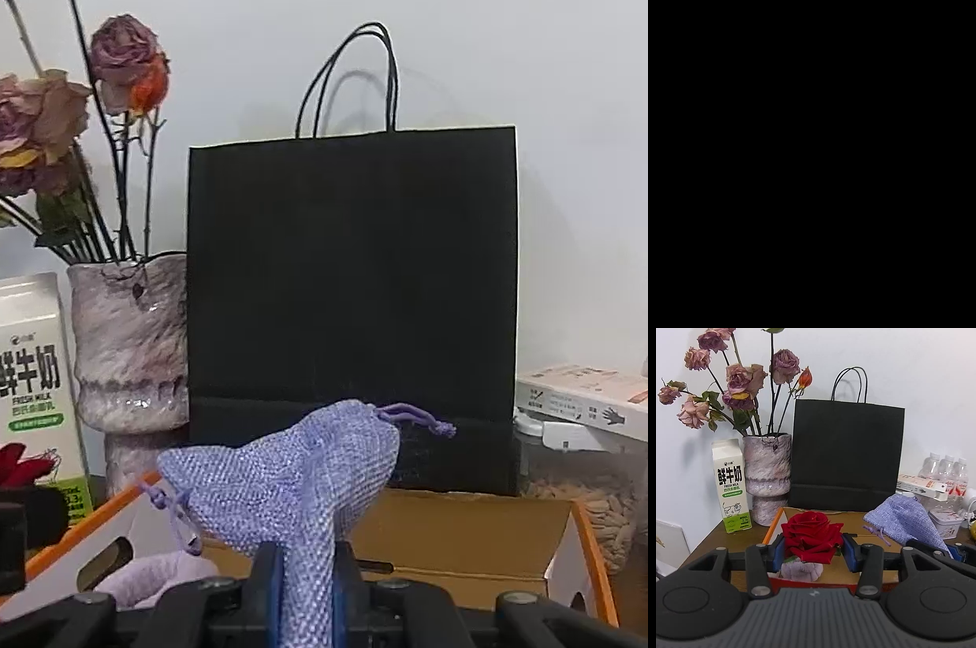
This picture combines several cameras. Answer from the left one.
- what depth is the lavender drawstring bag at pixel [295, 480] at
Report lengths in inches. Roughly is fine. Tell me briefly.
- Looks like 6 inches.
- Quick one: the point at [100, 359] or the point at [428, 231], which is farther out from the camera? Tell me briefly.
- That's the point at [100, 359].
- How far does the camera sit from the point at [321, 439]? Report lengths in inches. Roughly is fine. Tell me briefly.
- Depth: 7 inches.
- For this image, determine the depth of the point at [346, 497]. Report lengths in inches. Roughly is fine. Tell me briefly.
- It's 6 inches away.
